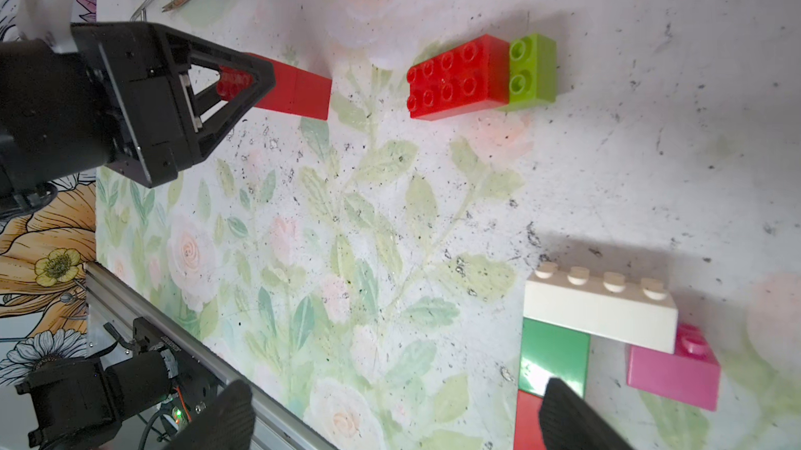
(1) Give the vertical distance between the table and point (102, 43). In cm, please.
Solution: around 16.1 centimeters
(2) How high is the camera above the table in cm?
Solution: around 21.9 centimeters
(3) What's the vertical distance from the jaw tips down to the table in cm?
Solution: around 14.2 centimeters
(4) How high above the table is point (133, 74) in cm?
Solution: around 15.2 centimeters
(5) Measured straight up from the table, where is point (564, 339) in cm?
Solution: around 3.1 centimeters
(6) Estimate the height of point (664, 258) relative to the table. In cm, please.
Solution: around 0.0 centimeters
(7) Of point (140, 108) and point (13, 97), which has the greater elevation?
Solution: point (13, 97)
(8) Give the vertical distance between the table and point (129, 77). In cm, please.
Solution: around 15.3 centimeters
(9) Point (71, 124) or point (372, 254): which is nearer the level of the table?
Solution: point (372, 254)
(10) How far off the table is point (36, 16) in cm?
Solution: around 17.1 centimeters
